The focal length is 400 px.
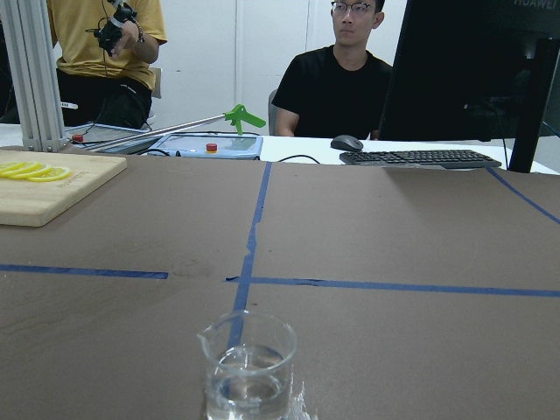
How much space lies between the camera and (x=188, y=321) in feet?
1.035

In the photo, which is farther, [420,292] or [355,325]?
[420,292]

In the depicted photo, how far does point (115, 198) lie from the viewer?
54.5 cm

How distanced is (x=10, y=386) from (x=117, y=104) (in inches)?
59.42

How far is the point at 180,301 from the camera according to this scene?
1.112ft

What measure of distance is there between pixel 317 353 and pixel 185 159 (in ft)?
1.699

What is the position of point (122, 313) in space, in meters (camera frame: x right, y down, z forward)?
(-0.126, 0.083, 0.321)

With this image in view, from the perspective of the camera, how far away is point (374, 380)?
0.269m

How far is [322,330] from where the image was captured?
0.313 meters

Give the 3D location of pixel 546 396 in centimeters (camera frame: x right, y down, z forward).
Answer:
(17.3, 12.3, 26.2)

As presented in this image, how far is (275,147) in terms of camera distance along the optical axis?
125.9cm

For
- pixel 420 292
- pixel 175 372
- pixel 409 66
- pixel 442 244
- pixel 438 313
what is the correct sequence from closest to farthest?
1. pixel 175 372
2. pixel 438 313
3. pixel 420 292
4. pixel 442 244
5. pixel 409 66

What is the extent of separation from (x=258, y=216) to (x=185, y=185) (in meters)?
0.152

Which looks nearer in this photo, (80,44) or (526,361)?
(526,361)

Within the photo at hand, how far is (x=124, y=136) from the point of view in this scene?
3.913ft

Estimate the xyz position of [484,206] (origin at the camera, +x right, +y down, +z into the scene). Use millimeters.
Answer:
(292, -4, 581)

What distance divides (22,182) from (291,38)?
218.2 centimetres

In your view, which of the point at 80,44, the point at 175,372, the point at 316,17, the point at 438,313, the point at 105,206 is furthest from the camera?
the point at 316,17

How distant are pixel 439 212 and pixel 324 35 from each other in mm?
2150

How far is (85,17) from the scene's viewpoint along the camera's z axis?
1.620 metres

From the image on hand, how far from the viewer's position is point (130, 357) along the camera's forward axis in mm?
277

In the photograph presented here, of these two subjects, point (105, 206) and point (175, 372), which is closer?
point (175, 372)

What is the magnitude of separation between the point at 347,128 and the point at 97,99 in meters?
1.031
